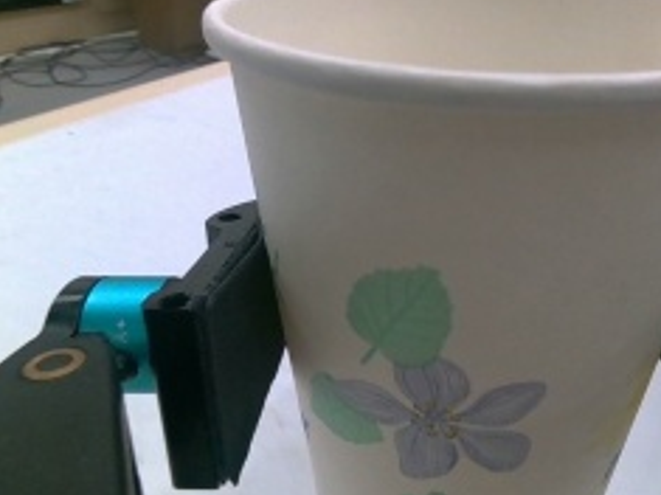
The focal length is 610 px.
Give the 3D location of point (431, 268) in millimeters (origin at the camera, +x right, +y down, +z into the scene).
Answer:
(10, 2, 62)

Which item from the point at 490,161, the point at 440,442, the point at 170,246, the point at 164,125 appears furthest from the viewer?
the point at 164,125

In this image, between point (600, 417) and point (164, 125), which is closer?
point (600, 417)

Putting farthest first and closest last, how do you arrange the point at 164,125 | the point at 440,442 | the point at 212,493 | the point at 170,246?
1. the point at 164,125
2. the point at 170,246
3. the point at 212,493
4. the point at 440,442

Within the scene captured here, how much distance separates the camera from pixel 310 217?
68 mm

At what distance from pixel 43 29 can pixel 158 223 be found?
101.54 inches

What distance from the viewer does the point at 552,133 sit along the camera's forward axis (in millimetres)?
50

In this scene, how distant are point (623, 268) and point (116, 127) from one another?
0.424 metres

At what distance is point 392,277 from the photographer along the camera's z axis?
65 mm

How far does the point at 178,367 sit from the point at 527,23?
76 millimetres

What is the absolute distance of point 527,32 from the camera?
3.89 inches

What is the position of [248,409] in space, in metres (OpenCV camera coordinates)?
(-0.011, 0.022, 0.086)

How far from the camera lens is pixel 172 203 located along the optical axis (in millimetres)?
356

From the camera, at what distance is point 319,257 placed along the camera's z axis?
7.1cm

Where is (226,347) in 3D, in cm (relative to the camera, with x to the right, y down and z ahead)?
(-1.3, 1.2, 7.9)

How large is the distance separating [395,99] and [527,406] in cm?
4.0

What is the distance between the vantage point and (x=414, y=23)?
0.101 m

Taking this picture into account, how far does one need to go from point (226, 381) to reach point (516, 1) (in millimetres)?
74

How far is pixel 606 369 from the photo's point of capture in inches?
2.75

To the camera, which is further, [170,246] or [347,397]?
[170,246]

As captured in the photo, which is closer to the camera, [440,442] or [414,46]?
[440,442]

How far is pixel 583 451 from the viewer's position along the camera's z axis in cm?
7.8

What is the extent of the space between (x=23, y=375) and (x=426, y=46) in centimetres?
7.7
